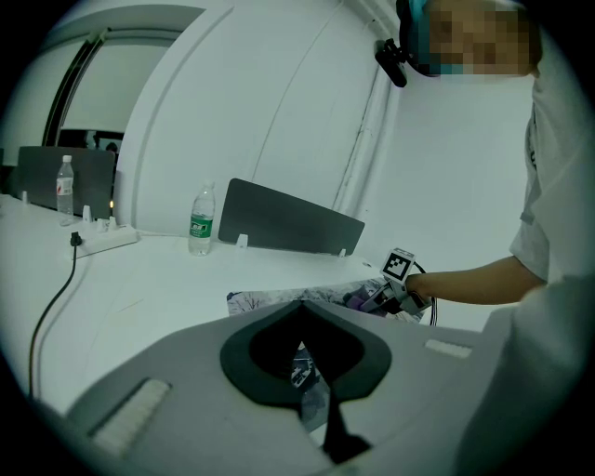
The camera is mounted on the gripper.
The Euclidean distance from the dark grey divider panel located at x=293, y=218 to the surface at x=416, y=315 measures 0.663 m.
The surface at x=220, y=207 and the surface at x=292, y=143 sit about 0.437 m from each other.
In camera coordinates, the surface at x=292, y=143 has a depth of 0.592 m.
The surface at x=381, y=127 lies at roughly 0.805 m from the camera.
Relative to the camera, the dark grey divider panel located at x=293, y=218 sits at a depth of 0.599 m.
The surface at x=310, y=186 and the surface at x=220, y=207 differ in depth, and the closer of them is the surface at x=220, y=207.
